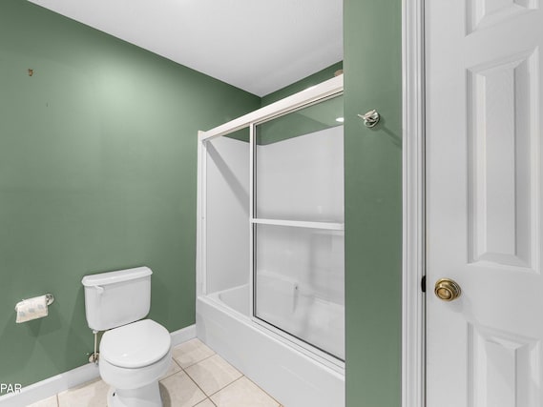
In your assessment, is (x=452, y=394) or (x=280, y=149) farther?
(x=280, y=149)

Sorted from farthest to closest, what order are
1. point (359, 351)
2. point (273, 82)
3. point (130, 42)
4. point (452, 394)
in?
point (273, 82) > point (130, 42) > point (359, 351) > point (452, 394)

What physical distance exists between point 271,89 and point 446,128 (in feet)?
7.08

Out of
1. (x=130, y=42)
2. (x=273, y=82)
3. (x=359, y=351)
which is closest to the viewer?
(x=359, y=351)

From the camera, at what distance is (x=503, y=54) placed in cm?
80

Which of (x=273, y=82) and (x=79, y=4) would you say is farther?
(x=273, y=82)

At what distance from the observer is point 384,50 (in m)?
1.00

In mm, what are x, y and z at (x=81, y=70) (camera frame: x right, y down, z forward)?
(-1334, -936, 1654)

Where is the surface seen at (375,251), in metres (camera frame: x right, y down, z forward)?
(0.42, 0.19, 1.02)

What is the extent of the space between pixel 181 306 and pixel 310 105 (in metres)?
1.97

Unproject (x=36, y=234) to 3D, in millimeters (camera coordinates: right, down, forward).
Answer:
(-1507, 195, 1498)

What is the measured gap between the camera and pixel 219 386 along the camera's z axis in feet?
5.52

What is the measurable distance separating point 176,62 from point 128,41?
1.26ft

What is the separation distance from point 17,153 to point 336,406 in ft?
7.54

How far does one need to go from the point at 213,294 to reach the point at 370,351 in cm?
162

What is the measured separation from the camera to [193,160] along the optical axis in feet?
7.37

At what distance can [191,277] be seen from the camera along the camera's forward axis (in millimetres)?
2245

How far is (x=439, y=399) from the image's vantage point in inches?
35.1

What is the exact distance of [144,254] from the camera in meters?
1.95

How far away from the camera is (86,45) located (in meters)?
1.68

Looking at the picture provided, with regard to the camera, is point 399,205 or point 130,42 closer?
point 399,205

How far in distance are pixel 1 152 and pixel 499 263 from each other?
2434 mm

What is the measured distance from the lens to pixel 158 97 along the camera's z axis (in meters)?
2.03
